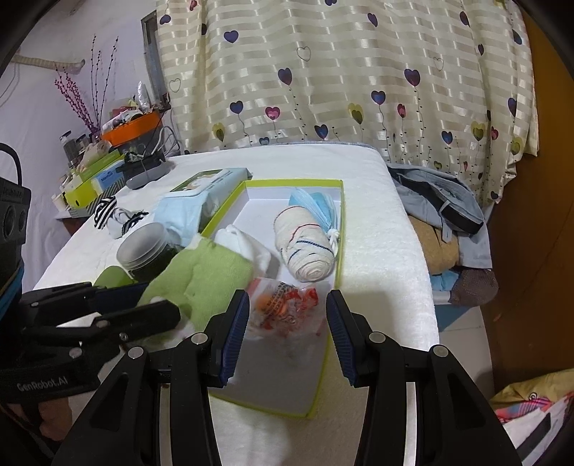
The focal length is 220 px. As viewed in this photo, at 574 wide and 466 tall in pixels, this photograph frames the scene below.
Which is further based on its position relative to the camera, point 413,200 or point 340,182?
point 413,200

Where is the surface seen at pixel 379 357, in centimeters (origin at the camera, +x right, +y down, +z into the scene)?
(3.3, 4.1, 6.5)

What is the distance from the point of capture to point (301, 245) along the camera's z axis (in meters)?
0.196

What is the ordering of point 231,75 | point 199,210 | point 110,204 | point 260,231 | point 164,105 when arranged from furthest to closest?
point 164,105
point 231,75
point 110,204
point 260,231
point 199,210

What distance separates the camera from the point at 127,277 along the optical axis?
6.97 inches

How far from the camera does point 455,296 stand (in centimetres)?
49.0

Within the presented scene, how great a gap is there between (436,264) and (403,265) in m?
0.381

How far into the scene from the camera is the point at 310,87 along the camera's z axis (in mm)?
550

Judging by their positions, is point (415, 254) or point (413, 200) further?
point (413, 200)

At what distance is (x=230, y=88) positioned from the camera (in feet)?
1.941

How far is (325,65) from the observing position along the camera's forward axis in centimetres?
51.0

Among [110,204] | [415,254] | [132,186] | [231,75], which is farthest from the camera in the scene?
[231,75]

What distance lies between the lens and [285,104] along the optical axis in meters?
0.651

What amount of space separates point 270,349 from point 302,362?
2.9 cm

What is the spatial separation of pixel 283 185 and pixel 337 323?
0.254m

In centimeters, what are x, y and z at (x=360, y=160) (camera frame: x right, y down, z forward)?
(15.7, -16.8, 42.4)

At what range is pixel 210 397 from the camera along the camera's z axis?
0.135m

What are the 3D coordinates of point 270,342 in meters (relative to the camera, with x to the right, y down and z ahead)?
(-0.013, 0.084, 0.167)

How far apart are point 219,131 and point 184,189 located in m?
0.544

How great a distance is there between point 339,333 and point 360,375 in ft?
0.086

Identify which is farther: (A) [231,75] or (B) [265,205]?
(A) [231,75]

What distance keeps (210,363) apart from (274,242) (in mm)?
201

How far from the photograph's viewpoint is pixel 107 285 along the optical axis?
16.2cm
